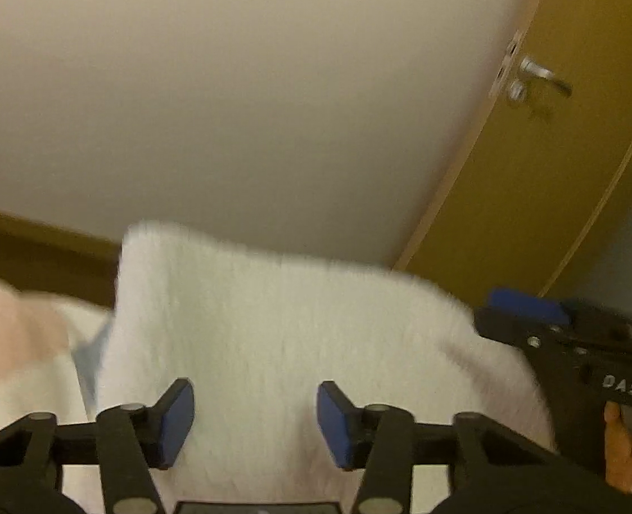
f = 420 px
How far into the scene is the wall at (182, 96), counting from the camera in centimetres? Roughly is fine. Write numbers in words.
One hundred three centimetres.
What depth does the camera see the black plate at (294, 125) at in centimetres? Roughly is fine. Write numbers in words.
Not in the image.
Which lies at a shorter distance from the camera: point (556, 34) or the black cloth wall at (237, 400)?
Black cloth wall not found.
